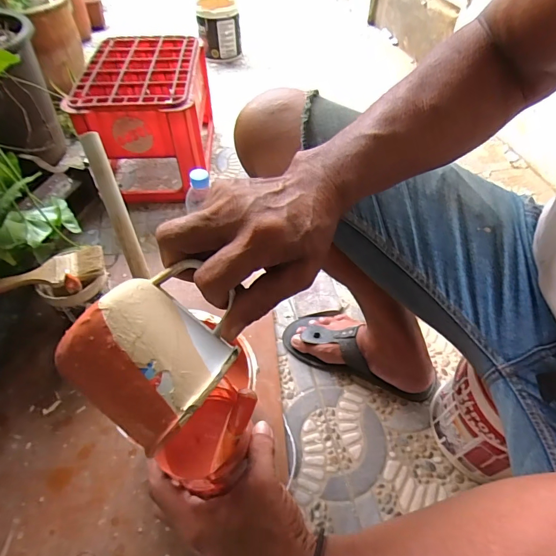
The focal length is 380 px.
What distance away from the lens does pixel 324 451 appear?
0.61 meters

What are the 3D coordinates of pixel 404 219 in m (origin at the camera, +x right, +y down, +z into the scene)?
(0.142, -0.066, 0.426)

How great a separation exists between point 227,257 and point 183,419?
3.78 inches

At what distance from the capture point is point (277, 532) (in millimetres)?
268

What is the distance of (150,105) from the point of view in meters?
0.81

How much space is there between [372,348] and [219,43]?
4.614 feet

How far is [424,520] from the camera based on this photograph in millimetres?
265

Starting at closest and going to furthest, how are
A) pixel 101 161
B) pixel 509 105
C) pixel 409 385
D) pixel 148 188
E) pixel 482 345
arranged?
pixel 509 105 → pixel 482 345 → pixel 101 161 → pixel 409 385 → pixel 148 188

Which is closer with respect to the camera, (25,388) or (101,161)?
(101,161)

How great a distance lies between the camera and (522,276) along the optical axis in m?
0.39

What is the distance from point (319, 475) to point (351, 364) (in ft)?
0.61

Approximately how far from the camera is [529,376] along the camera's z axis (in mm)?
357

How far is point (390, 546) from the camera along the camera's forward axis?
0.26 meters

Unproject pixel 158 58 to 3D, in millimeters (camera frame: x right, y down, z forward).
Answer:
(-299, -546, 945)

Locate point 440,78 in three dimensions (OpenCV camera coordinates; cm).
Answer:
(13.3, -16.3, 31.0)

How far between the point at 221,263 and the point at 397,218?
0.27 meters

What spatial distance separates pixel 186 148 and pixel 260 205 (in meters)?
0.73

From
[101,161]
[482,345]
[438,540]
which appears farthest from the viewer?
[101,161]

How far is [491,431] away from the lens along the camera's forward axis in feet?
1.62

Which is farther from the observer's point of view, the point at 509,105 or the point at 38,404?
the point at 38,404

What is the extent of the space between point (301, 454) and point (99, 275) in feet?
1.45

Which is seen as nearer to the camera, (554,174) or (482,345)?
(482,345)

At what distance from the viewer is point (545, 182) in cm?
102.8
